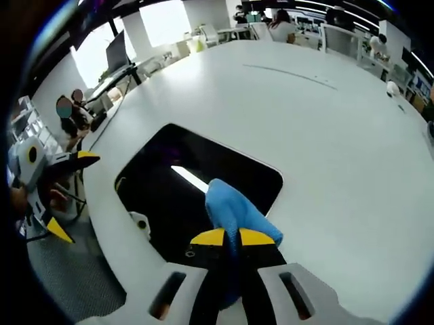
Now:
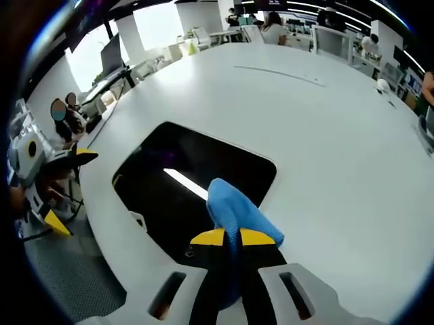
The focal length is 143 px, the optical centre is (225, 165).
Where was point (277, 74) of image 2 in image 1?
[285, 74]
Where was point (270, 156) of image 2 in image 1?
[276, 165]
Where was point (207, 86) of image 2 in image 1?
[213, 85]
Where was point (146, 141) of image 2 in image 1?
[149, 143]
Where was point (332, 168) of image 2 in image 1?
[340, 178]
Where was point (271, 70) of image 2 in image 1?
[279, 69]
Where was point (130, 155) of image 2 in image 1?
[133, 157]
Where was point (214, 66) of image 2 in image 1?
[221, 64]
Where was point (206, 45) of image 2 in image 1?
[214, 41]
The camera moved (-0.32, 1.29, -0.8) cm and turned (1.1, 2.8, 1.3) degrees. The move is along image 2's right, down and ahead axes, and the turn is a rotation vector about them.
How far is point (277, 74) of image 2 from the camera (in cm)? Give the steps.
In image 1: (285, 74)
Lens distortion: too large to triangulate
Depth by eye ≈ 32.5 cm
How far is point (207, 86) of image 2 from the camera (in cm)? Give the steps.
In image 1: (213, 85)
Lens distortion: too large to triangulate
Depth by eye ≈ 32.4 cm
